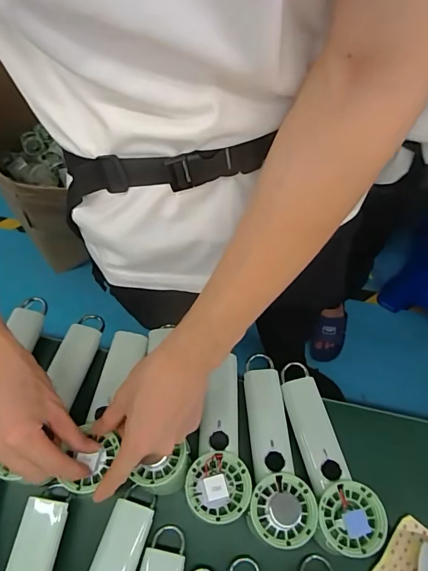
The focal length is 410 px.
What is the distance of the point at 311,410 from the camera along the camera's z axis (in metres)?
0.452

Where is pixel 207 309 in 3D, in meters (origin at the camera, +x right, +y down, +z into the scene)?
(-0.005, 0.019, 0.321)

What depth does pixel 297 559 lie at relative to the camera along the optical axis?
0.405m

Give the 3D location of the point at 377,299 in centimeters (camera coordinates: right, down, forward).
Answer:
(54.6, 4.6, 136.1)

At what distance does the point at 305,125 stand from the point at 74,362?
35.5cm

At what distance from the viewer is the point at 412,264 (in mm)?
1271

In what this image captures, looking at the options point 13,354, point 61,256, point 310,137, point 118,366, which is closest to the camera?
point 310,137

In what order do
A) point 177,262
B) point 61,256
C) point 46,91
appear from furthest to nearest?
point 61,256 > point 177,262 > point 46,91

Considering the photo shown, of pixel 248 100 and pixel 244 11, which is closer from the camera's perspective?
pixel 244 11

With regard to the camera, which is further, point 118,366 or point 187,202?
point 118,366

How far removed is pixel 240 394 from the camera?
46.4 centimetres

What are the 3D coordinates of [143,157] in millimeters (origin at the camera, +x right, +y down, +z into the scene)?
(-55, -100, 323)

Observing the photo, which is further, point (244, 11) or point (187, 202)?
point (187, 202)

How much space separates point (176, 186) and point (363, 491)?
33.8 centimetres

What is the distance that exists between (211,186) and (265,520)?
1.022 ft

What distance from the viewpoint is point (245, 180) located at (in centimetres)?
34.5

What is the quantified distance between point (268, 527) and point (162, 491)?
11.9cm

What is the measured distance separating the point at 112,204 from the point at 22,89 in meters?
0.103

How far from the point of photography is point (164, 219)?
1.167 feet

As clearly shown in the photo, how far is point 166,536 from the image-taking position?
41.4 centimetres

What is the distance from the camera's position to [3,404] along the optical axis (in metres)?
0.326

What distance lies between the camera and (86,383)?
0.462m
